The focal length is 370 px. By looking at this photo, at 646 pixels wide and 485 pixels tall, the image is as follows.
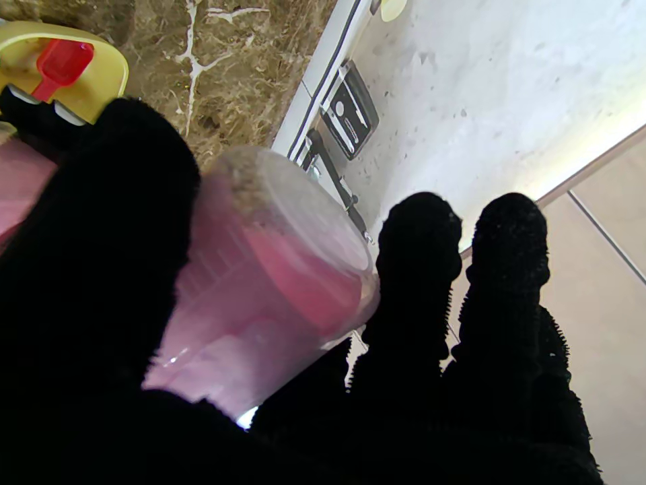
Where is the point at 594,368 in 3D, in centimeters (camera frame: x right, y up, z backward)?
(29.9, -13.9, -36.9)

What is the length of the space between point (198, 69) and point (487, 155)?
34.3cm

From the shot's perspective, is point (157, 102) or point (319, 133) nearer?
point (157, 102)

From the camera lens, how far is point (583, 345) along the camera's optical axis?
370 mm

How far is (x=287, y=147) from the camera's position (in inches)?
27.44

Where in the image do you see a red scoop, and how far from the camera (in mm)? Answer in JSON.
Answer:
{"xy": [52, 67], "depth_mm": 325}

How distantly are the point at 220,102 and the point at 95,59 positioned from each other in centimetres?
19.9

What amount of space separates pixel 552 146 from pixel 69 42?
42.2 cm

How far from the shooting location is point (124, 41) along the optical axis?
0.365m

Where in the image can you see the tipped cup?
[268, 281]

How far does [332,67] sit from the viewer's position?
565 millimetres

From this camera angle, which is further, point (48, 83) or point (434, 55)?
point (434, 55)

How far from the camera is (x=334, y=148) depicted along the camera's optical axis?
60.8cm

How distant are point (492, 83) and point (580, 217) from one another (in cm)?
15.9

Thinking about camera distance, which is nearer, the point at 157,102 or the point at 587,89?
the point at 587,89

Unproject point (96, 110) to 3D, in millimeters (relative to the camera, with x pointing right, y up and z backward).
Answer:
(-202, 119, -356)

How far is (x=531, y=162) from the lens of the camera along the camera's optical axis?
1.138 feet

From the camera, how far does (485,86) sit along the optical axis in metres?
0.356

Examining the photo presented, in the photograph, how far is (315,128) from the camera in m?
0.640
